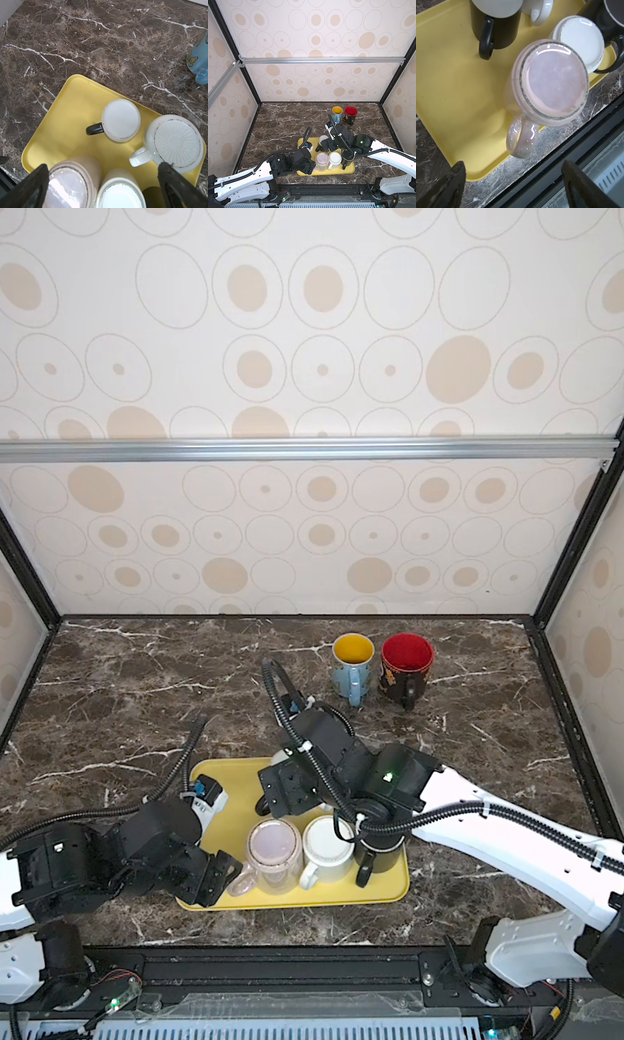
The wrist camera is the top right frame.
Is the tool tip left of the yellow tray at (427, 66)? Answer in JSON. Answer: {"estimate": false}
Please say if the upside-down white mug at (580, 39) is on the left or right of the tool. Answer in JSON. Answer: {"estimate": "right"}
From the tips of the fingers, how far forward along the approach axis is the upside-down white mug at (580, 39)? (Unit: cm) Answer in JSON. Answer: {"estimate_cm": 12.4}
